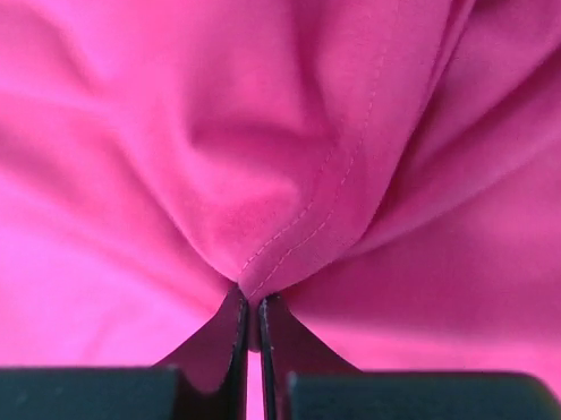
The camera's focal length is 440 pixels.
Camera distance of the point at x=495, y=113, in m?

0.125 m.

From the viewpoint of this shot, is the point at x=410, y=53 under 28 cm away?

Yes.

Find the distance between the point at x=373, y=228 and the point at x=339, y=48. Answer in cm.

5.6 cm.

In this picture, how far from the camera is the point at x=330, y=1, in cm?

12.7 cm.

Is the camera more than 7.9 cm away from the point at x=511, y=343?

Yes.

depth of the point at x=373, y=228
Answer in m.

0.142 m.

